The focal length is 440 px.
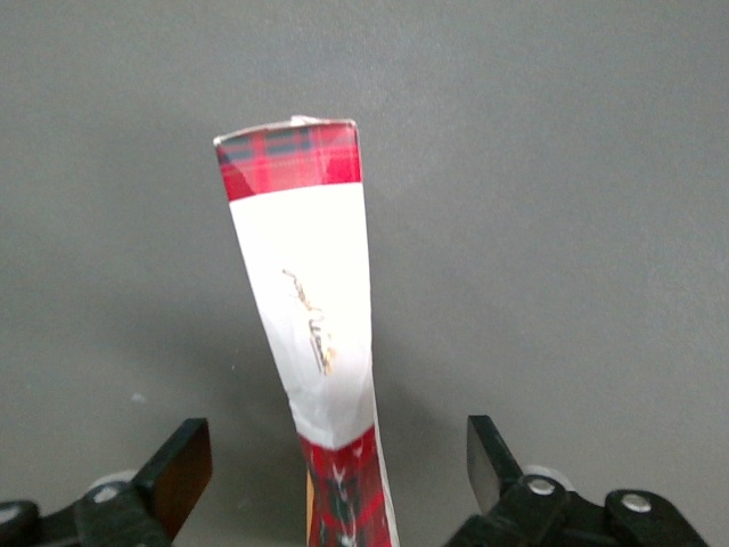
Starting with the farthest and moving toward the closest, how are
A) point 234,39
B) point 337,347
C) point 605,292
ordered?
point 605,292 > point 234,39 > point 337,347

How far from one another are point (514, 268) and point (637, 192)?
0.076m

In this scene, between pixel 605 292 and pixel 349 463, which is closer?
pixel 349 463

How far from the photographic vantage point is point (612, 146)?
8.97 inches

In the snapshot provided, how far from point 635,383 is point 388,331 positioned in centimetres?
14.1

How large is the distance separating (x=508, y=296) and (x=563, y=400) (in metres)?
0.067

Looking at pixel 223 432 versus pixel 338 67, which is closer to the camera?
pixel 338 67

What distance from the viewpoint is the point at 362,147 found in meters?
0.224

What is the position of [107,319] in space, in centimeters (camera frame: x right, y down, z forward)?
(-13.7, 2.1, 23.1)

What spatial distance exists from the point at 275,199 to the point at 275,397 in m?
0.147

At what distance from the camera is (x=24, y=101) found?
0.709ft

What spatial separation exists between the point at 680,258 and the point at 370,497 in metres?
0.211

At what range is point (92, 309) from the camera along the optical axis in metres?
0.230

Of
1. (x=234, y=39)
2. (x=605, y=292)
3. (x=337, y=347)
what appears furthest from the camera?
(x=605, y=292)

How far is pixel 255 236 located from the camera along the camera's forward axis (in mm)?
126

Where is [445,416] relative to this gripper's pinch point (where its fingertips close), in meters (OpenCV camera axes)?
(0.055, 0.023, 0.080)

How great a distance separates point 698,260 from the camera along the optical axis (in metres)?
0.237

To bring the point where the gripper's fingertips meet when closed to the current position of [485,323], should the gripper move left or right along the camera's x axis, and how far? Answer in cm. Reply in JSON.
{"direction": "right", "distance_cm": 7.6}

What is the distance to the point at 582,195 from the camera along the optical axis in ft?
0.756

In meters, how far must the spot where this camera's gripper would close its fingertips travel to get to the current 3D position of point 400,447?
0.096

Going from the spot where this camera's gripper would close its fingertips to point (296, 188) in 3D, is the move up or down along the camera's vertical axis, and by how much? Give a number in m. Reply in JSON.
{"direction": "up", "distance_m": 0.077}

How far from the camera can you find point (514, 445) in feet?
0.811

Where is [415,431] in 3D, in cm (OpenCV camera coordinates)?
(2.6, 8.4, 24.4)

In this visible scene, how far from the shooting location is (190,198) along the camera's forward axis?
0.224 metres

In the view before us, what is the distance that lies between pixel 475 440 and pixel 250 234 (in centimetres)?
9.1

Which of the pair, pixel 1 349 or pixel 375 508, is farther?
pixel 1 349

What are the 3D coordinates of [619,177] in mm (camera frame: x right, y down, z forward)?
(132, -54, 230)
